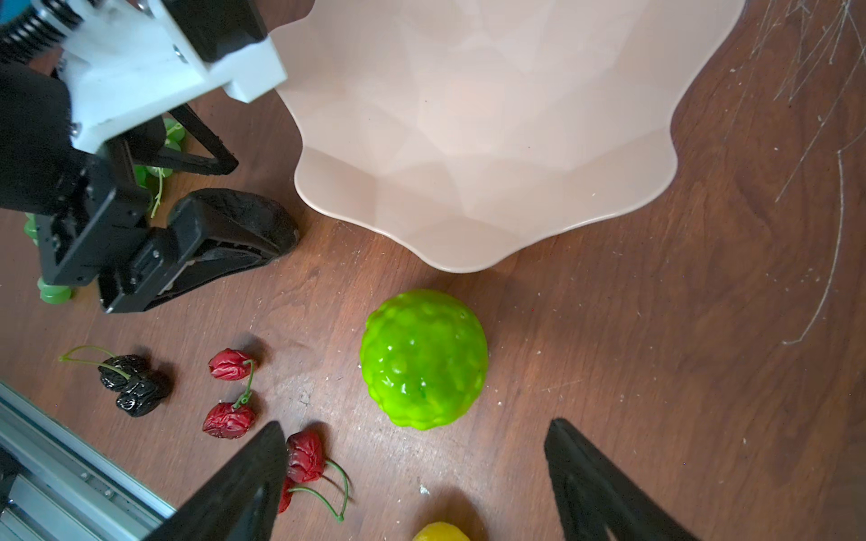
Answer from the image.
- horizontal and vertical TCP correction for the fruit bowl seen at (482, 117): 53 millimeters right, 77 millimeters up
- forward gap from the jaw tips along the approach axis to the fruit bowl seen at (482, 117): 185 millimeters
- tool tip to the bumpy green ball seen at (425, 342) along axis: 59 millimeters
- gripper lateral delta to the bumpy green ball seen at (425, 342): 6 millimeters right
